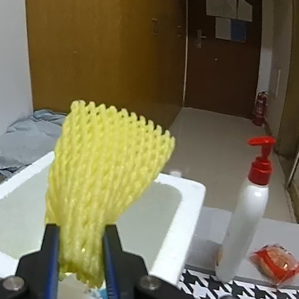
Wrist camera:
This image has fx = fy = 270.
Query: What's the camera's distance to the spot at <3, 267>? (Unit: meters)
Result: 0.140 metres
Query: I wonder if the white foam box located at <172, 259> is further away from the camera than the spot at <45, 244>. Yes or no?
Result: yes
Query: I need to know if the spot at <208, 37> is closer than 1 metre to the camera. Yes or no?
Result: no
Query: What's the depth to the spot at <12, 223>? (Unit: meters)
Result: 0.227 metres
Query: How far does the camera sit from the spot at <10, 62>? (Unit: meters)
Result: 1.283 metres
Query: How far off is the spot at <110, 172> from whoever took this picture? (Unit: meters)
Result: 0.135 metres
